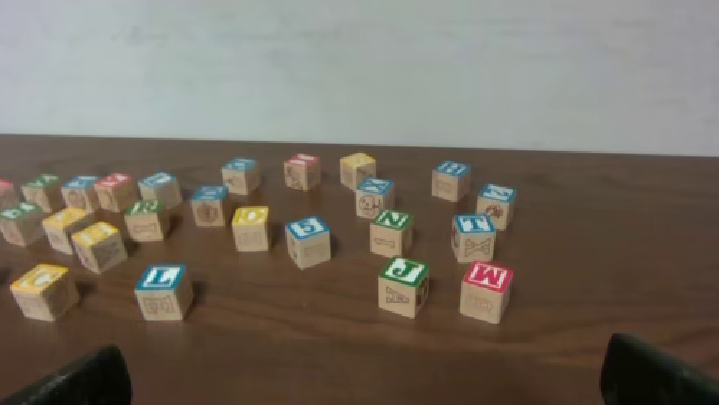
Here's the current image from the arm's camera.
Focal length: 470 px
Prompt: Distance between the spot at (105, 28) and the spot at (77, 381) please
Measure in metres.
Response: 0.663 m

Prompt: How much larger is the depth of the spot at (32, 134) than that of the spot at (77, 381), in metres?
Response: 0.637 m

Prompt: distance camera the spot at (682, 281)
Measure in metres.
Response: 0.371 m

